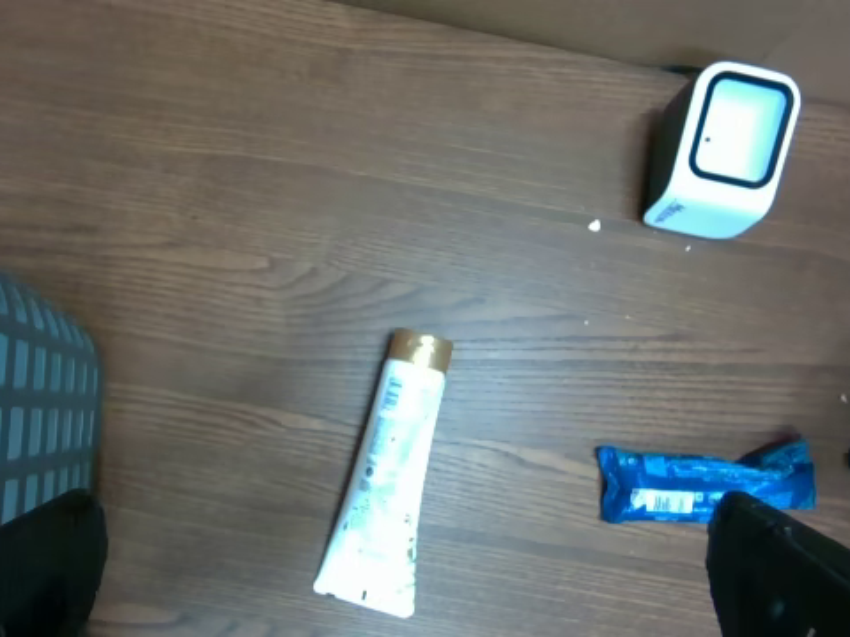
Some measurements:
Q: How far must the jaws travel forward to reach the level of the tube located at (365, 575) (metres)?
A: It's 0.233 metres.
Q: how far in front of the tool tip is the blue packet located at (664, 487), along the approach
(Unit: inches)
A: Around 11.0 inches to go.
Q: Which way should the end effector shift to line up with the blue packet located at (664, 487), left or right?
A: Pretty sure it's right.
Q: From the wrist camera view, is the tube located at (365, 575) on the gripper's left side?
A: yes
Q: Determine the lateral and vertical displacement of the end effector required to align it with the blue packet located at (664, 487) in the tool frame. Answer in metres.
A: Move 0.212 metres to the right and 0.246 metres down.
